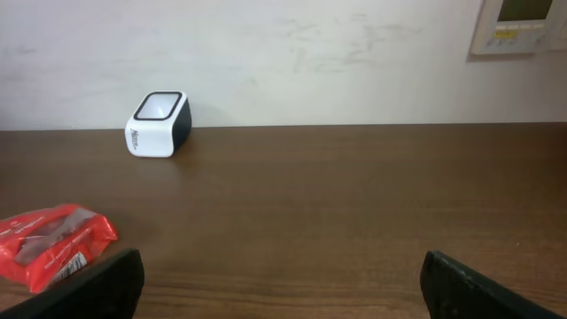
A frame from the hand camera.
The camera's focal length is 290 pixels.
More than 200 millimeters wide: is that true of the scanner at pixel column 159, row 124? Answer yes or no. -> no
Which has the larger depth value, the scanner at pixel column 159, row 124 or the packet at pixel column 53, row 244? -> the scanner
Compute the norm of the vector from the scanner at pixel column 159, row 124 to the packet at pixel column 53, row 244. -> 264 millimeters
